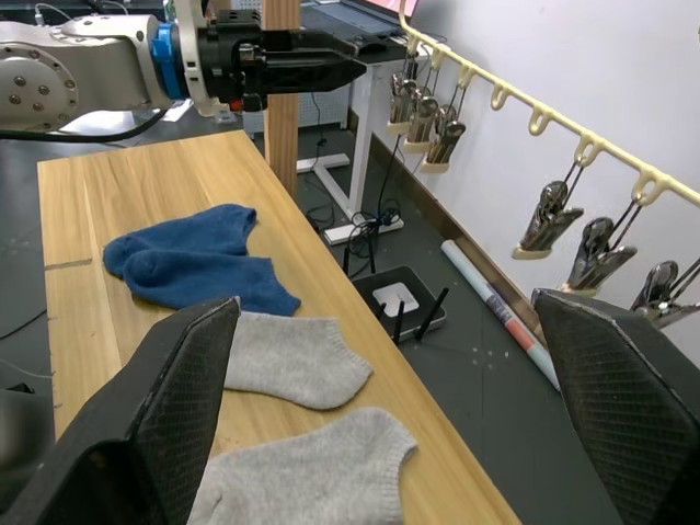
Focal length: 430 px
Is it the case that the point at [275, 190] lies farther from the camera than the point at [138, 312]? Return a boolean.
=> True
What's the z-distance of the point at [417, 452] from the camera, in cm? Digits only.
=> 35.7
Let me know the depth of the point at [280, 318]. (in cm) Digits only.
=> 42.9
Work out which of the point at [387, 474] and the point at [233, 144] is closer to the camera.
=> point at [387, 474]
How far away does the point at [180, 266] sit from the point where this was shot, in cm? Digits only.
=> 46.3
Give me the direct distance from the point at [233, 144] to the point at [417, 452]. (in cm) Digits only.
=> 54.8
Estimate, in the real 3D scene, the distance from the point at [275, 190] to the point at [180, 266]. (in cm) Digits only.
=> 20.0
